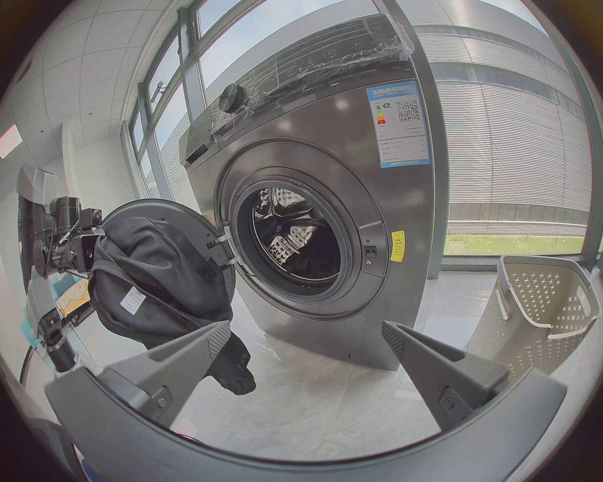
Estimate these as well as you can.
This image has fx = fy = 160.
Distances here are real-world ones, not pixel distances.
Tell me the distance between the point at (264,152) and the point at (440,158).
0.663 m
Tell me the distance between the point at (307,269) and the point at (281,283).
0.094 m
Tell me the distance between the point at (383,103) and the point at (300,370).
0.741 m
